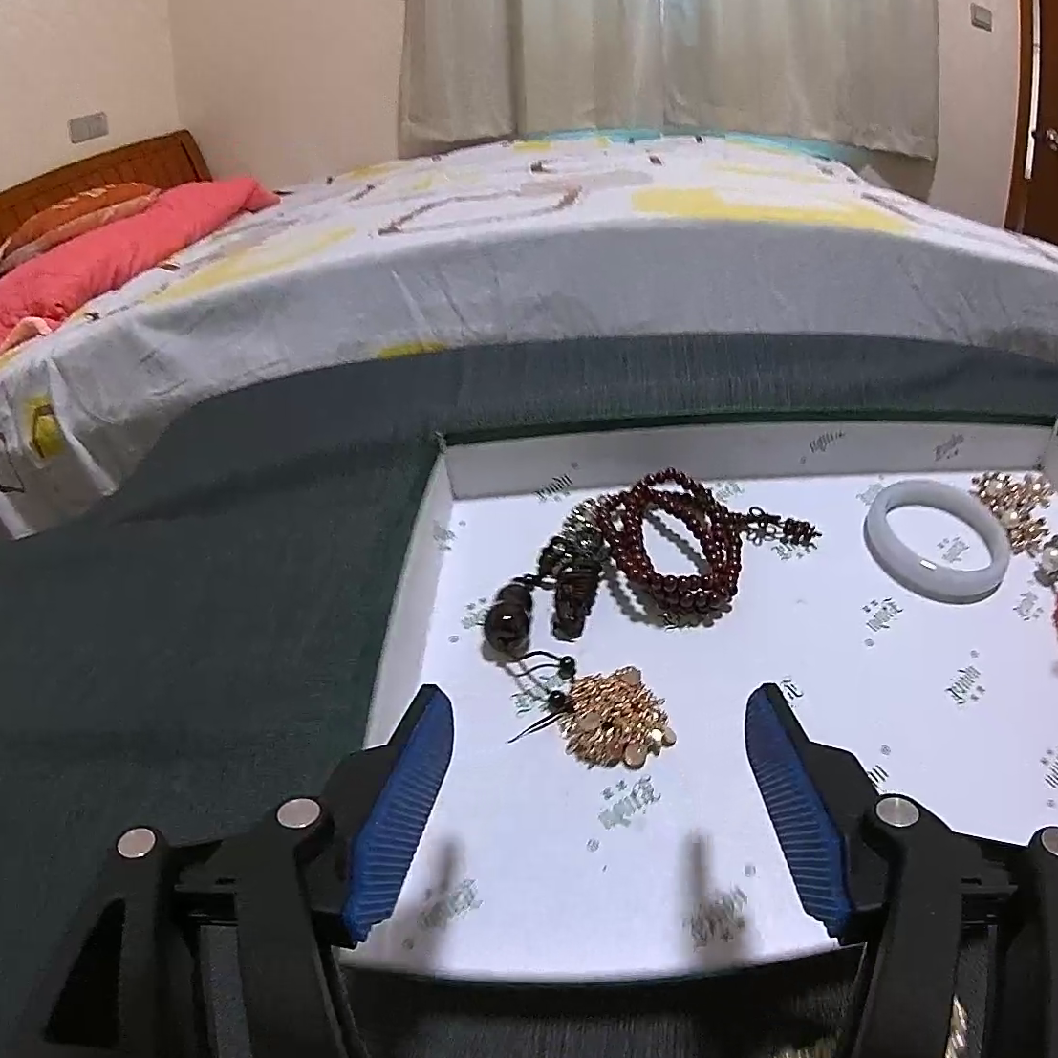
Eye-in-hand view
Is the gold charm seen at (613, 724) more than 2 centimeters in width?
A) No
B) Yes
=> B
The gold charm seen at (613, 724) needs to end up where the white shallow tray seen at (550, 867) is; how far left/right, up/down and forward/back should it go by the camera's axes?
A) 2 centimeters to the left / 4 centimeters up / 3 centimeters back
B) 2 centimeters to the left / 4 centimeters down / 3 centimeters back
=> B
